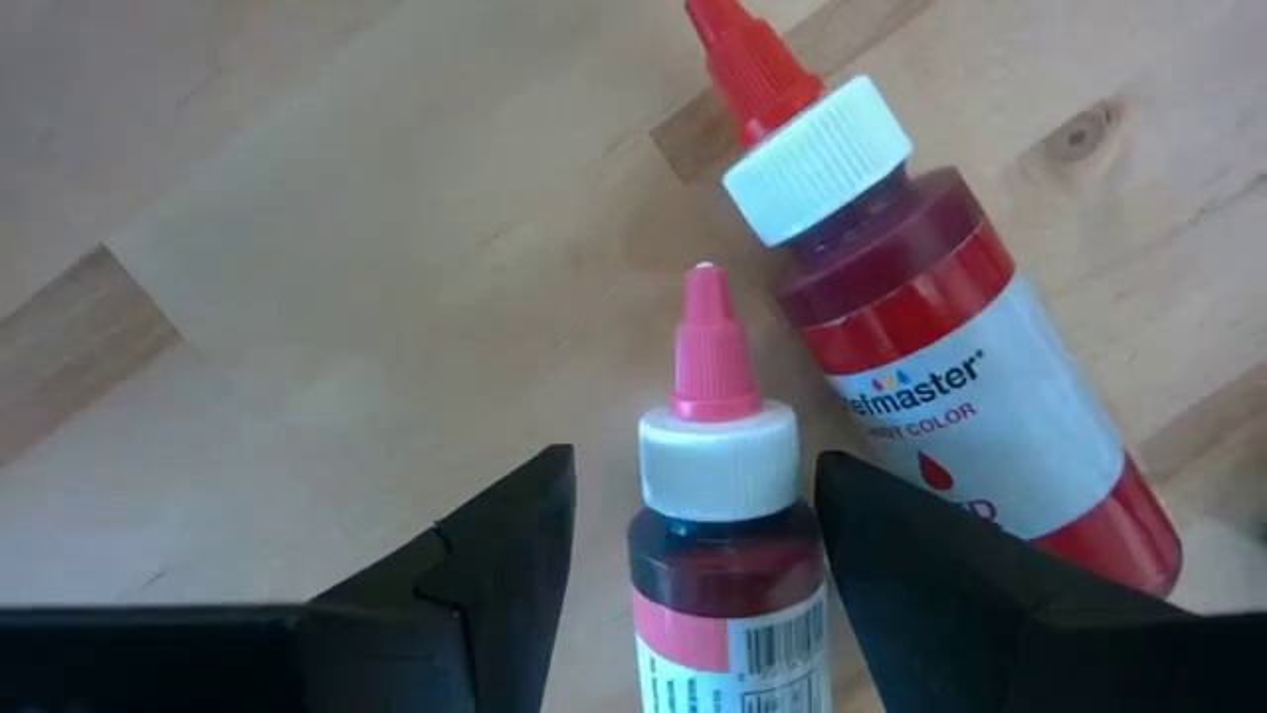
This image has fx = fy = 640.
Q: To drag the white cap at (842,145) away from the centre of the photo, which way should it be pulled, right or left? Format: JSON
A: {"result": "right"}
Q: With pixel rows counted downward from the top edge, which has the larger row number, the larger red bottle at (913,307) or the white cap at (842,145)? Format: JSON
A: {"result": "the larger red bottle"}
